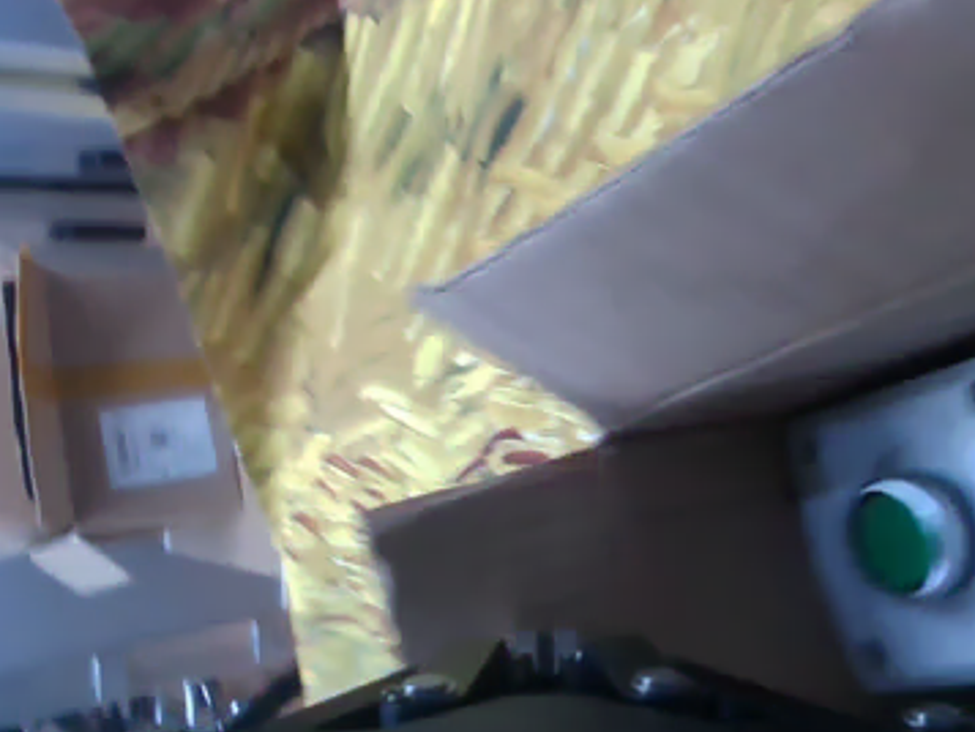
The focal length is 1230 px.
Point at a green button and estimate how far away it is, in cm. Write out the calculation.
Position in the image: (897, 547)
Endpoints: (854, 519), (933, 572)
Apparent size = √((933 − 854)² + (572 − 519)²) = 95 px
Physical size ≈ 2.2 cm
Distance = focal length × physical size / apparent size = 1230 × 2.2 / 95 = 28.5 cm
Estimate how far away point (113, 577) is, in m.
1.711
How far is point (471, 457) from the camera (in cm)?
54.5
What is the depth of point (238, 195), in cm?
61.7
